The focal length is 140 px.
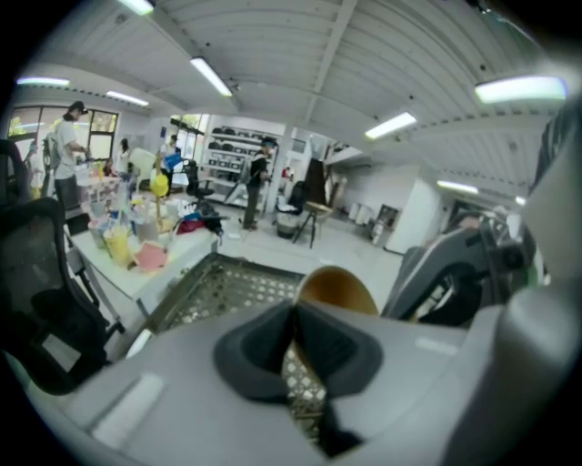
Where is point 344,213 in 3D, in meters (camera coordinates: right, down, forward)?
(2.034, -0.758, 5.132)

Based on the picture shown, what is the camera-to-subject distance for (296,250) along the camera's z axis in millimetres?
2153

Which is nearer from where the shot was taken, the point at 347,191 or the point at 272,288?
the point at 272,288

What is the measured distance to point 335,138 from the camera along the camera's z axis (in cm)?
301.5

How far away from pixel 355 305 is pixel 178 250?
1.789ft

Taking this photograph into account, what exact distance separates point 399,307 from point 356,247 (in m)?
3.170

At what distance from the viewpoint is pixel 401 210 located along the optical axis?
9.928 ft

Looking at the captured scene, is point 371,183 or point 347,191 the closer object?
point 371,183

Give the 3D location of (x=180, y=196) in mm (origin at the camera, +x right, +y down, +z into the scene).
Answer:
(-3021, -993, 3034)

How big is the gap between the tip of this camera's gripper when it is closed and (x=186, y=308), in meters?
0.456

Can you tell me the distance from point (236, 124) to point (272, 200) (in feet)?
7.863

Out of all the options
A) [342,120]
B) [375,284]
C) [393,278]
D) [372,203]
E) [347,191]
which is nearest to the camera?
[375,284]

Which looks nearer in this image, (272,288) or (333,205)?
(272,288)

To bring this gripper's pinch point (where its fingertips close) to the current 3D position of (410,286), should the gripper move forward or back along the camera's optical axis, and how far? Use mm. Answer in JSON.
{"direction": "back", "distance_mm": 30}

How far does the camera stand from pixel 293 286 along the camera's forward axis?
581mm

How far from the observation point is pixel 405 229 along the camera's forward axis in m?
2.989

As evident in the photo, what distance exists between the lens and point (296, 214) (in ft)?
9.184

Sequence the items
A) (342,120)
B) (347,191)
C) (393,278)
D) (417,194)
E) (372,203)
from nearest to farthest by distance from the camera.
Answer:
(393,278) → (342,120) → (417,194) → (372,203) → (347,191)

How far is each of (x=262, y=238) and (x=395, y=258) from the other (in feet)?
10.596

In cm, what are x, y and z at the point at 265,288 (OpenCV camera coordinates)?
(-11.1, 22.6, 52.9)

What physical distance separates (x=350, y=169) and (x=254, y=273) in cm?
591.4

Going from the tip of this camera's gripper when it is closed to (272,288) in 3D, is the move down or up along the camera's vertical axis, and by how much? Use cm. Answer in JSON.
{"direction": "down", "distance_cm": 17.9}

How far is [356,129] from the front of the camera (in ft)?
8.257

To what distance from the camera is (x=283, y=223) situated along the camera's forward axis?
238.6 cm

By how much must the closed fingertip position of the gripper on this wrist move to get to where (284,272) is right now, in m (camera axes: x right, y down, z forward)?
(-0.047, 0.138, 0.530)

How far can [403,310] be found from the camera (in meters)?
0.080

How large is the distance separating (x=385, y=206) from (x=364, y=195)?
1.027 metres
